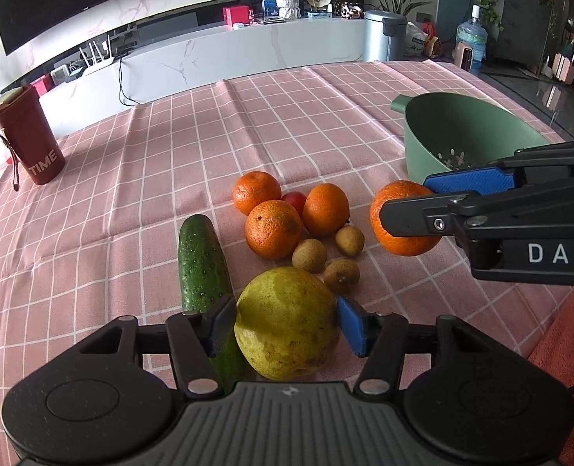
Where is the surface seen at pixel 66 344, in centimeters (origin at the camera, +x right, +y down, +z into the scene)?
(-19.8, 10.0, 19.2)

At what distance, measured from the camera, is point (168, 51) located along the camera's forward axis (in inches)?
50.02

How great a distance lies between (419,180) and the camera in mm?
225

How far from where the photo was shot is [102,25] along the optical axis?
1146 millimetres

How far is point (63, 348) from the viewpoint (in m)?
0.189

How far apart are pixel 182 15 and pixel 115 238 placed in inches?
71.07

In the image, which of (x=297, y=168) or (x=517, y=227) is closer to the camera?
(x=517, y=227)

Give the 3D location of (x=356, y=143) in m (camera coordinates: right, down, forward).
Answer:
(0.086, -0.110, 0.342)

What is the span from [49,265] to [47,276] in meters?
0.015

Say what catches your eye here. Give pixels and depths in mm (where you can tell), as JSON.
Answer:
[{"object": "dark red cylindrical bottle bag", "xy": [29, 137]}, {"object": "large yellow-green pear", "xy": [286, 328], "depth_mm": 128}, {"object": "cucumber", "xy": [202, 263], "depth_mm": 203}, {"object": "colander", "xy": [463, 137], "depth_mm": 302}, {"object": "pink checked tablecloth", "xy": [171, 167], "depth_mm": 336}, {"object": "small red tomato", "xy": [294, 200]}]

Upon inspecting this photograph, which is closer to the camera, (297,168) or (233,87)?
(297,168)

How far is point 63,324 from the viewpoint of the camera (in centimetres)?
20.4

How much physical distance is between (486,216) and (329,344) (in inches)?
3.63

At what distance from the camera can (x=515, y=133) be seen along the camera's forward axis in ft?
0.840

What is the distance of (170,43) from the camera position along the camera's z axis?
1.277m

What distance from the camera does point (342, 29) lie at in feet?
4.924

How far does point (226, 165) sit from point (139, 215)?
0.376 feet
